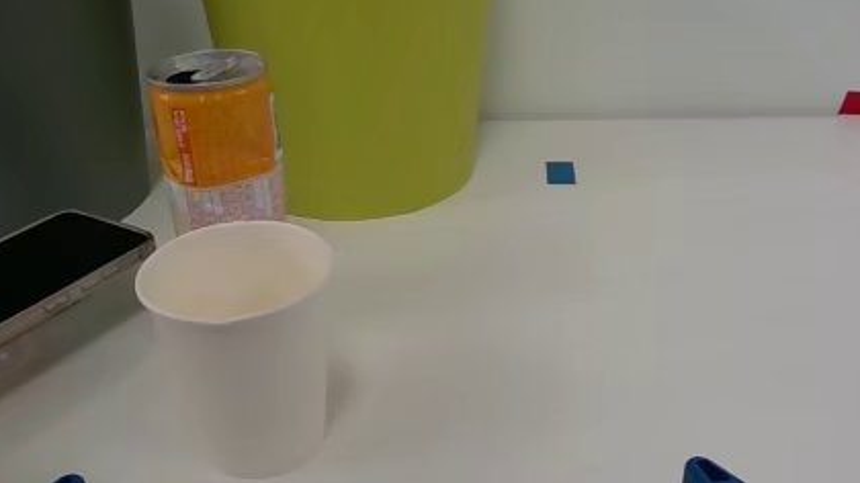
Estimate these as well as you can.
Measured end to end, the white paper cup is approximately 3.9 inches.
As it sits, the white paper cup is 3.2 inches tall.
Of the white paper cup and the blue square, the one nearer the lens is the white paper cup.
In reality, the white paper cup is 2.2 inches wide.
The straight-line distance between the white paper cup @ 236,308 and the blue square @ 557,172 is 11.3 inches.
